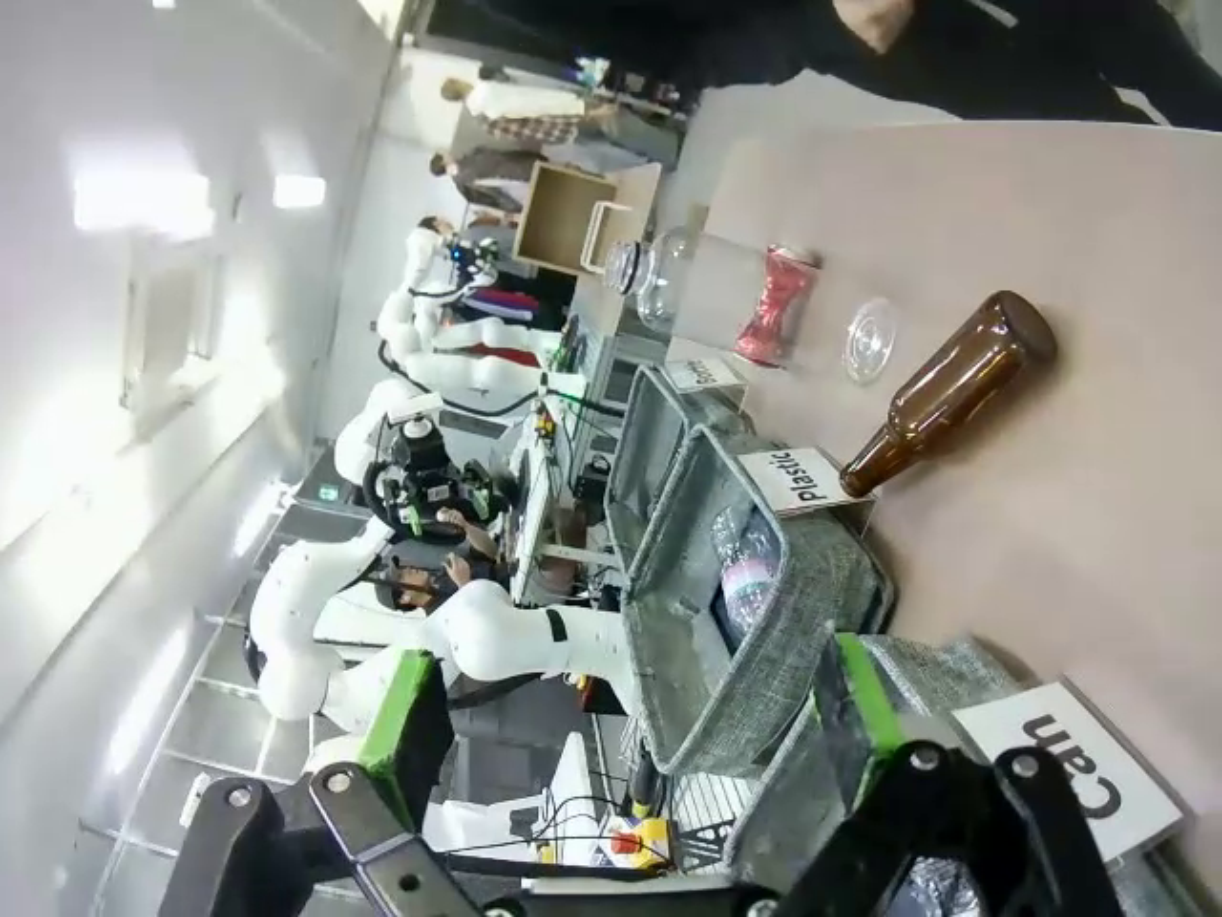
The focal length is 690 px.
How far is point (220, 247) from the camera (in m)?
3.083
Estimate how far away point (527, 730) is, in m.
4.278
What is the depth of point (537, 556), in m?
2.708
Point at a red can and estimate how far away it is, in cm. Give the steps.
Position in the image: (774, 308)
Edges: (757, 364), (795, 254)
Apparent size = √((795 - 757)² + (364 - 254)²) = 116 px
Actual size ≈ 11.9 cm
Depth = focal length · actual size / apparent size = 690 · 11.9 / 116 = 70.8 cm
